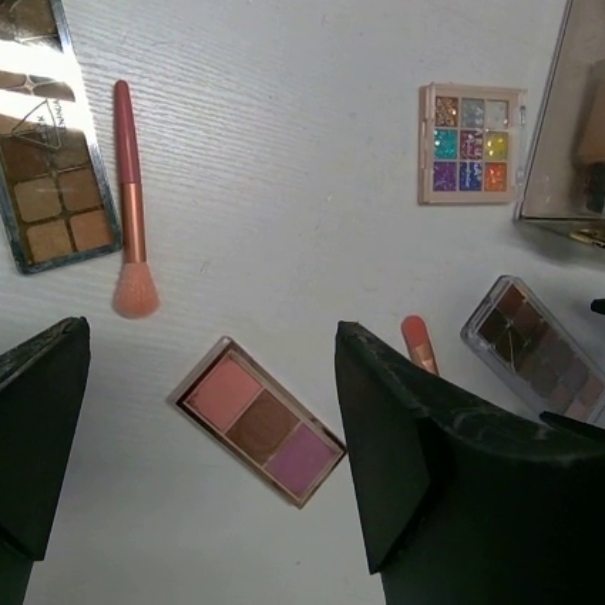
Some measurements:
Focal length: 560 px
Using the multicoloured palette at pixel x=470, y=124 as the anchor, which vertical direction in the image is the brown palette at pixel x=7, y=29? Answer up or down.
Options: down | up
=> up
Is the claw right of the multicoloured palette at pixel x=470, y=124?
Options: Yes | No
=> No
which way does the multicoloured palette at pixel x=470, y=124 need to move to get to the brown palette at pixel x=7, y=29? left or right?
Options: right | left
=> left
